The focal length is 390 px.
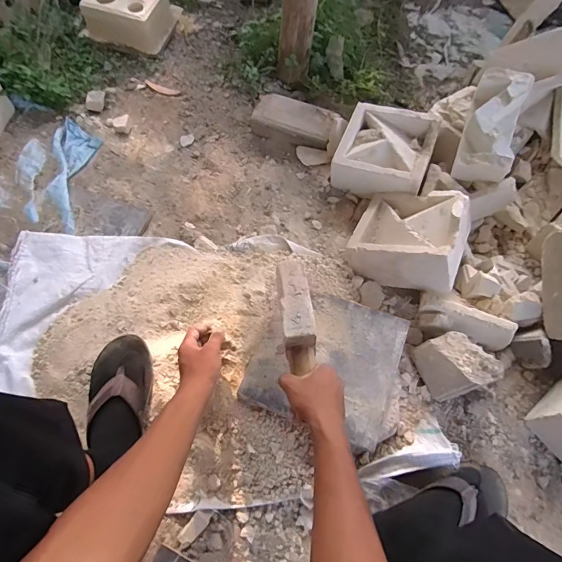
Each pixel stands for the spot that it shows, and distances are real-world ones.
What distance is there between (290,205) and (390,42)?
728 millimetres

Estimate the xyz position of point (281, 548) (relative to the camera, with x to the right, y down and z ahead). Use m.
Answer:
(0.001, 0.433, 0.621)

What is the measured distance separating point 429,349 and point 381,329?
96 mm

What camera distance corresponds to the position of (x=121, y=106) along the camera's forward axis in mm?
1097

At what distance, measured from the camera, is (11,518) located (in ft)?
1.008

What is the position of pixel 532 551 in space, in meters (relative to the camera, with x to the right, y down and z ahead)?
(0.257, 0.277, 0.398)

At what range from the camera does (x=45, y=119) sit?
1023 mm

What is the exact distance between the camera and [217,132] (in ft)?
3.477

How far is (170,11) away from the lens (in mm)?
1276

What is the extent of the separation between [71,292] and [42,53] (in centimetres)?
75.3

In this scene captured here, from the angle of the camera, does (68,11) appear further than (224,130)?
Yes

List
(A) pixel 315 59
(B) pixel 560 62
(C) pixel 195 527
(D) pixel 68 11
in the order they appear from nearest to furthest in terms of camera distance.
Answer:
1. (C) pixel 195 527
2. (B) pixel 560 62
3. (A) pixel 315 59
4. (D) pixel 68 11

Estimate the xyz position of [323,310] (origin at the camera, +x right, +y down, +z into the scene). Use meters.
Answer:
(0.081, 0.056, 0.747)

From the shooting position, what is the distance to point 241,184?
96.9 cm

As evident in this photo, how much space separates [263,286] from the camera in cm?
77.5

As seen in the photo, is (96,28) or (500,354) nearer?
(500,354)

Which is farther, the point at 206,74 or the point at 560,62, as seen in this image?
the point at 206,74

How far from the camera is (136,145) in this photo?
40.35 inches

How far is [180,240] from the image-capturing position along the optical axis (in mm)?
883

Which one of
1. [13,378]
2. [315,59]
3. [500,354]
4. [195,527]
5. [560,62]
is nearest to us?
[195,527]

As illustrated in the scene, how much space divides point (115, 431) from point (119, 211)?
51.2 cm

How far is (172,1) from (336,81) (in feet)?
2.139

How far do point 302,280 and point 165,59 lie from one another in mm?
985
